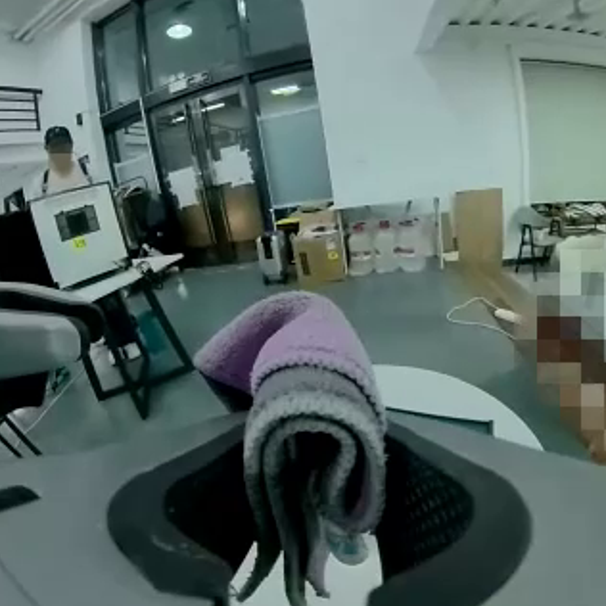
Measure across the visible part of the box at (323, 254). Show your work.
Real size ≈ 50.4 cm
Edges: (294, 261), (343, 251)
Size in the image = √((343 - 294)² + (261 - 251)²) = 50 px
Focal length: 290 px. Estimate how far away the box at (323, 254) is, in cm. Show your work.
Distance from the camera = focal length · real size / size in the image = 290 · 50.4 / 50 = 292.3 cm
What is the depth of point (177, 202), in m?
3.918
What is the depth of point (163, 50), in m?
3.289
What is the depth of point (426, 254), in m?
2.907
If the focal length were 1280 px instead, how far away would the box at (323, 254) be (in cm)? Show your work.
Distance from the camera = focal length · real size / size in the image = 1280 · 50.4 / 50 = 1290.2 cm
